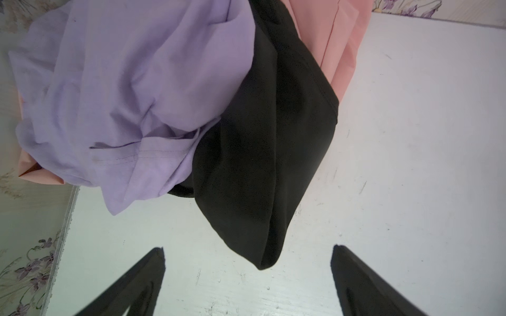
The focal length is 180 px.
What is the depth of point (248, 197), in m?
0.135
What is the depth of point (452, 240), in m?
0.209
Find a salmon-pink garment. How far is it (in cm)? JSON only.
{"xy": [331, 22], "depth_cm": 17.9}
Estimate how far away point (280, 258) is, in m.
0.219
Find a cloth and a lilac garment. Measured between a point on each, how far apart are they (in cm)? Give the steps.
Cloth: at (259, 155), depth ≈ 14.0 cm
Lilac garment: at (130, 73), depth ≈ 15.1 cm
Offset across the image ≈ 12.7 cm
Depth offset = 15.1 − 14.0 = 1.1 cm
Distance = √(offset across the image² + depth offset²) = √(12.7² + 1.1²) = 12.7 cm
